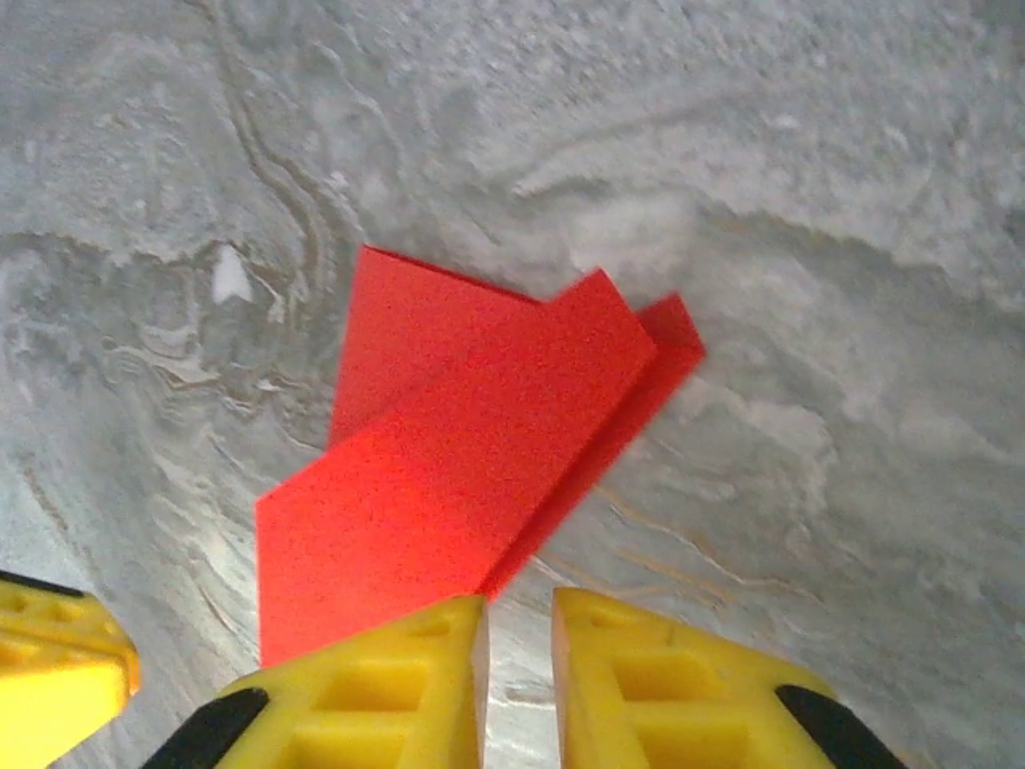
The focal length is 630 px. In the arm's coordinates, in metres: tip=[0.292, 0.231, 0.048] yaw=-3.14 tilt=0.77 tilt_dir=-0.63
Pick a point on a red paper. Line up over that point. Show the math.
Red paper: pixel (465, 479)
Where the gripper would land: (622, 568)
Gap right in the image ≈ -0.029 m
Gap up in the image ≈ 0.017 m
Image right, in the arm's axes = (cos(yaw), sin(yaw)) = (cos(-3.14), sin(-3.14)) = (-1.000, -0.002)
Image up, in the arm's axes = (-sin(yaw), cos(yaw)) = (0.002, -1.000)
Move = gap right · image right + gap up · image up = -0.029 · (-1.000, -0.002) + 0.017 · (0.002, -1.000) = (0.029, -0.017) m
Target = tip + move = (0.292, 0.231) + (0.029, -0.017) = (0.321, 0.214) m
Length of the move = √(0.029² + (-0.017)²) = 0.034 m
Lined up already (within 0.02 m)? 0.034 ≥ 0.02, so no
